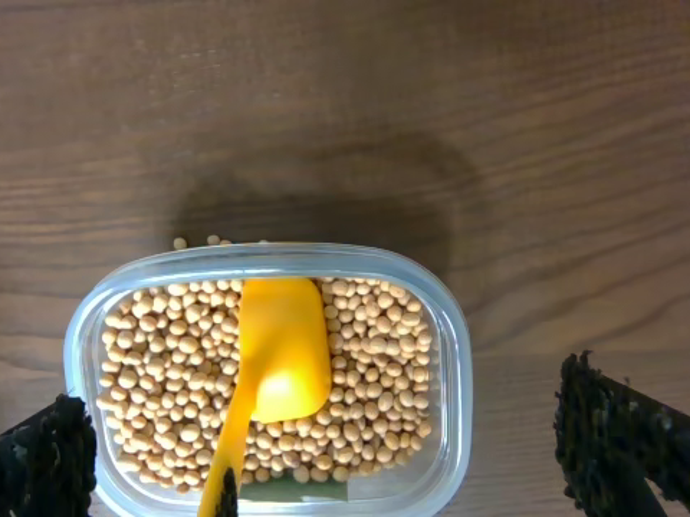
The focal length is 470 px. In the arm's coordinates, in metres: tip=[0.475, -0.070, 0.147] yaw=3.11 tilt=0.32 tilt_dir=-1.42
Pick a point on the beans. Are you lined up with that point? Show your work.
Beans: pixel (384, 375)
Where the gripper would land: (322, 310)
Error right in the image ≈ 0.027 m
Error up in the image ≈ -0.029 m
Image right, in the arm's axes = (cos(yaw), sin(yaw)) = (cos(3.11), sin(3.11)) = (-1.000, 0.032)
Image up, in the arm's axes = (-sin(yaw), cos(yaw)) = (-0.032, -1.000)
Move = error right · image right + error up · image up = 0.027 · (-1.000, 0.032) + (-0.029) · (-0.032, -1.000) = (-0.026, 0.030) m
Goal = tip + move = (0.475, -0.070) + (-0.026, 0.030) = (0.449, -0.040) m
Distance to move = √((-0.026)² + 0.030²) = 0.040 m
Lined up (within 0.02 m)? 0.040 ≥ 0.02, so no
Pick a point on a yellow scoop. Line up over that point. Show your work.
Yellow scoop: pixel (281, 352)
Where the gripper would land: (322, 310)
Error right in the image ≈ -0.015 m
Error up in the image ≈ -0.012 m
Image right, in the arm's axes = (cos(yaw), sin(yaw)) = (cos(3.11), sin(3.11)) = (-1.000, 0.032)
Image up, in the arm's axes = (-sin(yaw), cos(yaw)) = (-0.032, -1.000)
Move = error right · image right + error up · image up = -0.015 · (-1.000, 0.032) + (-0.012) · (-0.032, -1.000) = (0.015, 0.012) m
Goal = tip + move = (0.475, -0.070) + (0.015, 0.012) = (0.490, -0.058) m
Distance to move = √(0.015² + 0.012²) = 0.019 m
Lined up before moving (within 0.02 m)? 0.019 < 0.02, so yes
